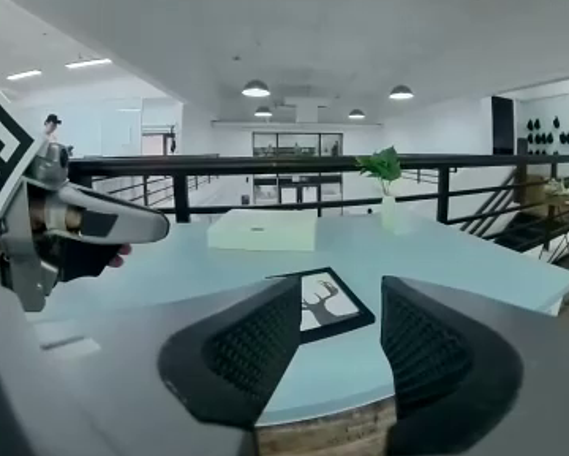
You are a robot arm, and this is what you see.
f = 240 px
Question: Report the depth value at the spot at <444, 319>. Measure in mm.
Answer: 68

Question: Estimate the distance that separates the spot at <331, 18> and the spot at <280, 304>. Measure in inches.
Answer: 171.0

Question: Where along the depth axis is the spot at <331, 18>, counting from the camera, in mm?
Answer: 2821

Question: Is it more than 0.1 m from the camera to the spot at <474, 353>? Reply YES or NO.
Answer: NO.

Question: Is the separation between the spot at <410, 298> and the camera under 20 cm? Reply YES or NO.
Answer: YES.

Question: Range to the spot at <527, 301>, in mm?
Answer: 326

